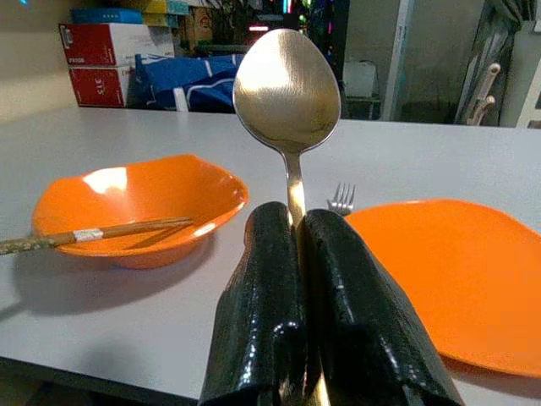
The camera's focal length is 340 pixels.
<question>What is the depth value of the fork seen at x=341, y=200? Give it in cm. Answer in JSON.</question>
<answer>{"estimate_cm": 40.9}</answer>
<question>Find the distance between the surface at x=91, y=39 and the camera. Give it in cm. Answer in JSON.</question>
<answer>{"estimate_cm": 91.3}</answer>
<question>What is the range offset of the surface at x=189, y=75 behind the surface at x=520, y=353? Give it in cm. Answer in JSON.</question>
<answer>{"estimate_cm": 66.2}</answer>
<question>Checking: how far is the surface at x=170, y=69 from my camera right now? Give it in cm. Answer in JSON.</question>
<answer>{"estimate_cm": 88.7}</answer>
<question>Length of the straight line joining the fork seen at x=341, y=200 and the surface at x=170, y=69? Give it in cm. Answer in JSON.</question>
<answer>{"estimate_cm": 67.9}</answer>
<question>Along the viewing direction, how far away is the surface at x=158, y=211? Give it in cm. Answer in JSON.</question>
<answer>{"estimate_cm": 38.5}</answer>
